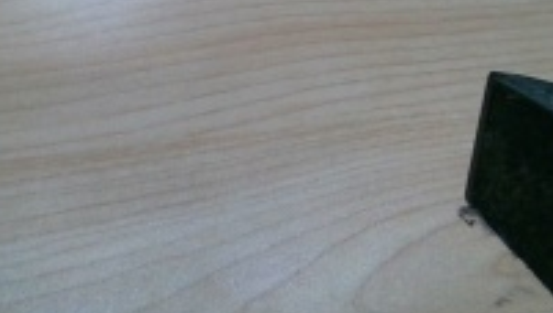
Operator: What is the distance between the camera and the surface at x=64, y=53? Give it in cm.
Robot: Approximately 13.9 centimeters
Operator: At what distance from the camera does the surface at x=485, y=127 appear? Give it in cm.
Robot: Approximately 10.1 centimeters
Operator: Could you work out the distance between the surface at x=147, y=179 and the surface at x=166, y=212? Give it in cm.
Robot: Approximately 0.9 centimeters
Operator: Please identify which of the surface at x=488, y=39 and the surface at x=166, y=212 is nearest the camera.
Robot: The surface at x=166, y=212
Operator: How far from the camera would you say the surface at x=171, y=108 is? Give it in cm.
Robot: Approximately 14.2 centimeters
